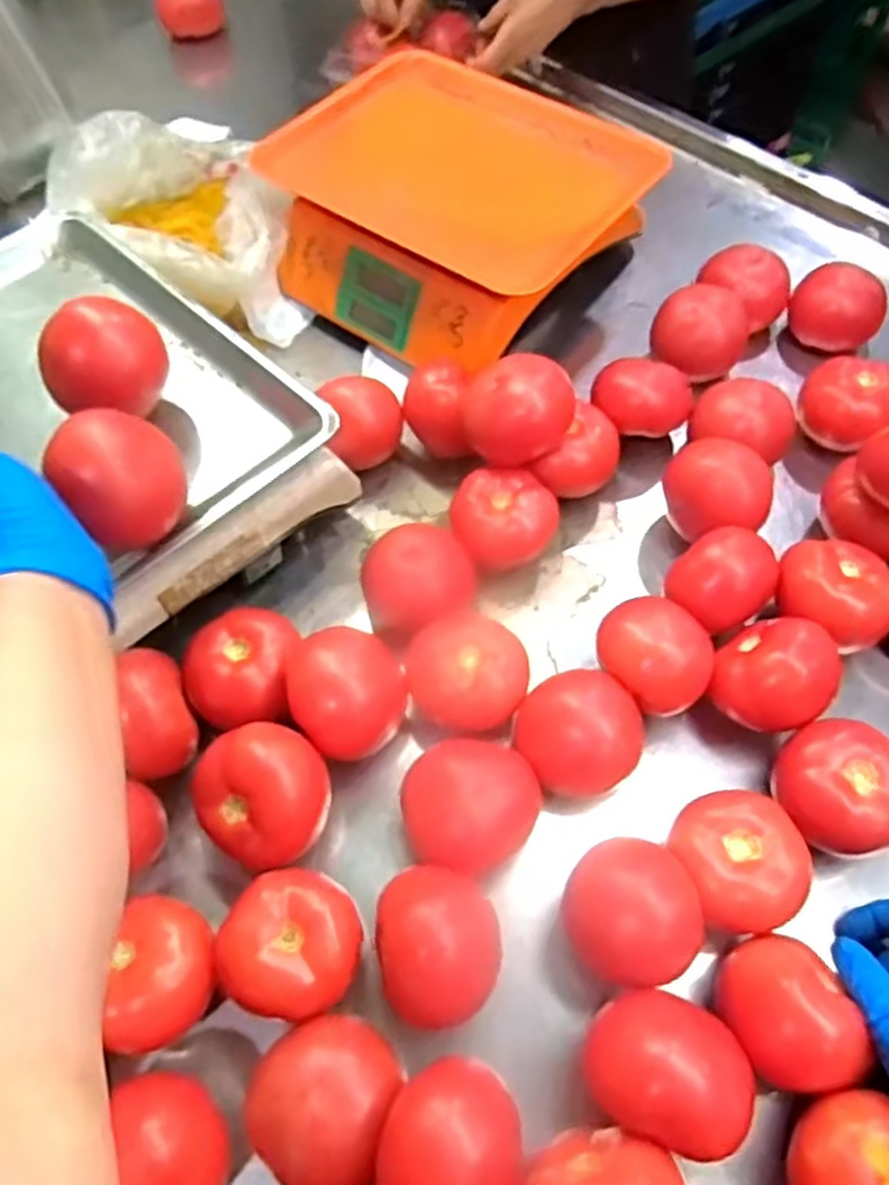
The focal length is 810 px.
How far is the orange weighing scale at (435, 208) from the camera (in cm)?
73.5
